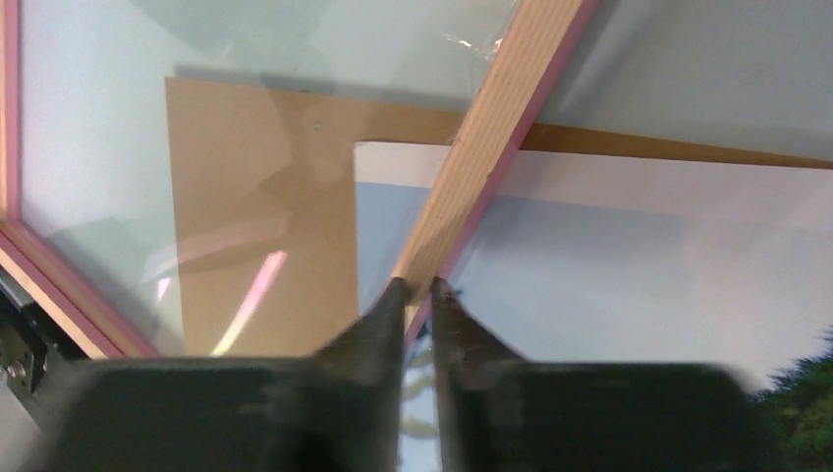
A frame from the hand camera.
**Question:** What is the lateral distance, with direction, from the gripper tips to the pane at pixel 189,187?
1. left: 0.124 m
2. right: 0.124 m
**Answer:** 1

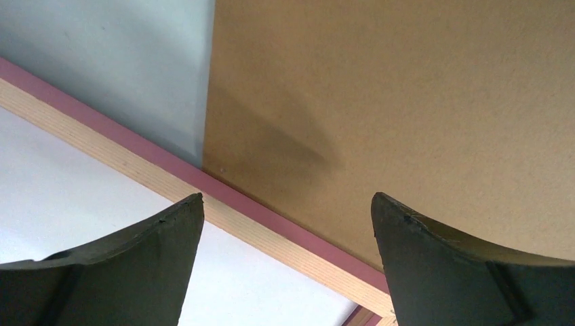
**Question:** What is the lateral distance, with direction, from the gripper tips to the pane at pixel 66,196?
1. left: 0.147 m
2. right: 0.147 m
**Answer:** 1

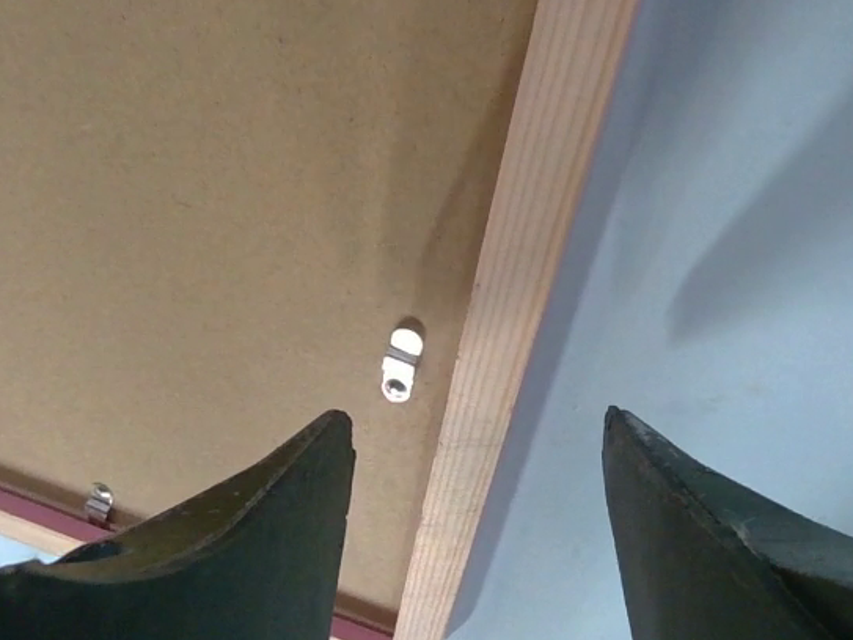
**Question:** What is the lateral distance, with direction, from the gripper tips to the brown backing board at pixel 153,162?
1. left: 0.074 m
2. right: 0.074 m
**Answer:** 1

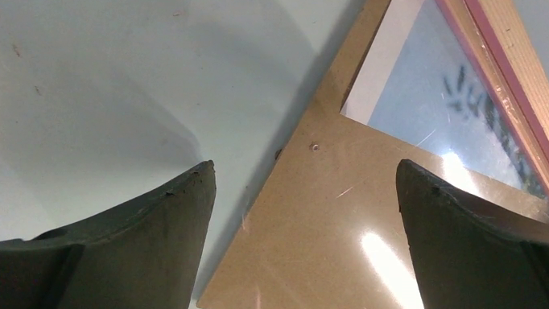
**Question:** What is the lateral distance, with direction, from the gripper tips to the wood strip at pixel 545,121?
1. right: 0.131 m
2. left: 0.131 m
**Answer:** 1

